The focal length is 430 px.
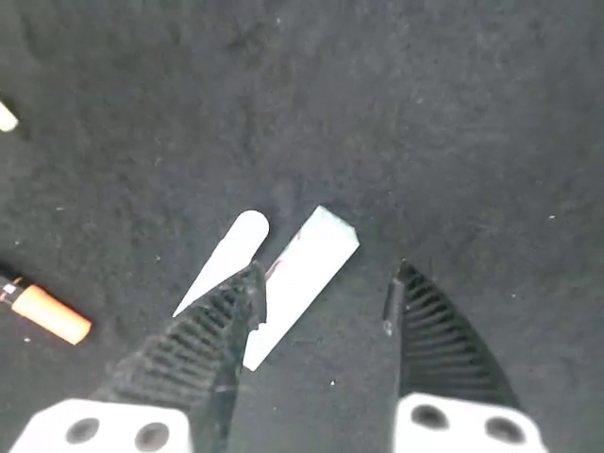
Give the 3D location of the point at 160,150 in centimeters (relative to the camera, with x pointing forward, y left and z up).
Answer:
(17.0, 5.4, 2.8)

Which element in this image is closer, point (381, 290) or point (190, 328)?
point (190, 328)

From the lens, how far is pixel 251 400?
21.5 centimetres

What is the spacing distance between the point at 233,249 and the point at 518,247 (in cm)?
12.1

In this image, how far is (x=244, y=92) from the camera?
0.162m

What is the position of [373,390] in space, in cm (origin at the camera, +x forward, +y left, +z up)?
(21.1, -3.8, -8.3)

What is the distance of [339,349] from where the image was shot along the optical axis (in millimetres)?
203

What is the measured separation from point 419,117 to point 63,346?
19.0cm

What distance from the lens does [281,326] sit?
19.1cm

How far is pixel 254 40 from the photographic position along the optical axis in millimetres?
155

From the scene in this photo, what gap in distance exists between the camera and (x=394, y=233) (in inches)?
7.13

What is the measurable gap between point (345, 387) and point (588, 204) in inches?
5.31

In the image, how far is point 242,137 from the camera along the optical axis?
168mm

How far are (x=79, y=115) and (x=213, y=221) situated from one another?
0.065 meters

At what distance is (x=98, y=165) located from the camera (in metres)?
0.171

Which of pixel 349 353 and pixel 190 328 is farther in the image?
pixel 349 353

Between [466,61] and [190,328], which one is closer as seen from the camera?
[190,328]

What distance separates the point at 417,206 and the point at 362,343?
2.83 inches

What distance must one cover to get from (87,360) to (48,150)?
10.2 cm

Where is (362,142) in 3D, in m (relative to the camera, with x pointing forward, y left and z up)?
(0.167, -0.026, 0.030)

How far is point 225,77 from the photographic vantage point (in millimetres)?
160
